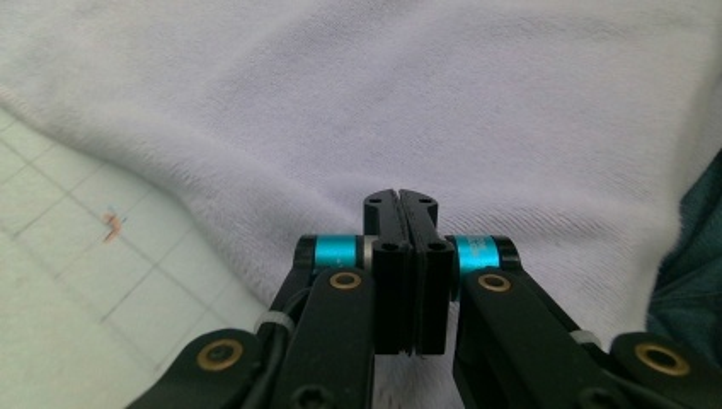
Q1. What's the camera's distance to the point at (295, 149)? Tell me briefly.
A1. The point at (295, 149) appears at a camera distance of 139mm.

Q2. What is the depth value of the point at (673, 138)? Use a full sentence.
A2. The distance between the camera and the point at (673, 138) comes out to 140mm.

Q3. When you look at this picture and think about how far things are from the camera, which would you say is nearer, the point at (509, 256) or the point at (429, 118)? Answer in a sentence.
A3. Depth-wise, of the point at (509, 256) and the point at (429, 118), the nearer is the point at (509, 256).

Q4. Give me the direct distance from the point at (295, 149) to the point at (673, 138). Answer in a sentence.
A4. The segment joining the point at (295, 149) and the point at (673, 138) has a length of 144mm.

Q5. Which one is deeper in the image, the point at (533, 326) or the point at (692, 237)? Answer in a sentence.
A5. Comparing the point at (692, 237) with the point at (533, 326), the object at greater depth is the point at (692, 237).

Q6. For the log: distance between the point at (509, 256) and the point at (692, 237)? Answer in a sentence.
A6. The vector from the point at (509, 256) to the point at (692, 237) has a length of 266mm.

